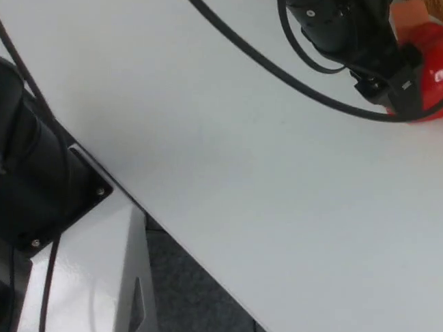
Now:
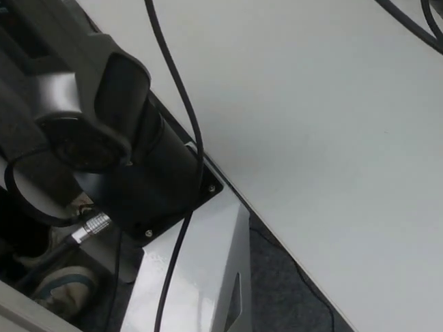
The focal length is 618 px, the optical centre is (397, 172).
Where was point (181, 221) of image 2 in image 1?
[71, 229]
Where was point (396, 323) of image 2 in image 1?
[303, 313]
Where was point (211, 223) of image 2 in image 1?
[103, 228]
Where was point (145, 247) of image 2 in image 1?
[33, 258]
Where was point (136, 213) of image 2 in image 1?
[17, 222]
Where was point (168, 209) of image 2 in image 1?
[53, 216]
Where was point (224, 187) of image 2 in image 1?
[115, 190]
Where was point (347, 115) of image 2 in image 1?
[244, 107]
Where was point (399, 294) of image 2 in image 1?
[305, 284]
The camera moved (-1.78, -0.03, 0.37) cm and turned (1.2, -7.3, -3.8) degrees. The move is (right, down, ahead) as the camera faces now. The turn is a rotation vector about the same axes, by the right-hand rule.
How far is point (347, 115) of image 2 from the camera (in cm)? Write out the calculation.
In image 1: (244, 107)
Lens distortion: small
With the camera's turn undone = (244, 107) rotated by (-1.2, 7.3, 3.8) degrees = (330, 114)
Parallax in x = 330 − 347 = -17 px
Pixels from centre = 330 − 397 = -67 px
Depth = (focal length × move right − pixels from centre × move ahead) / parallax = (618 × (-1.78) − (-67) × 0.37) / (-17) = (-1100.04 − (-24.79)) / (-17) = -1075.25 / (-17) = 63.2 cm
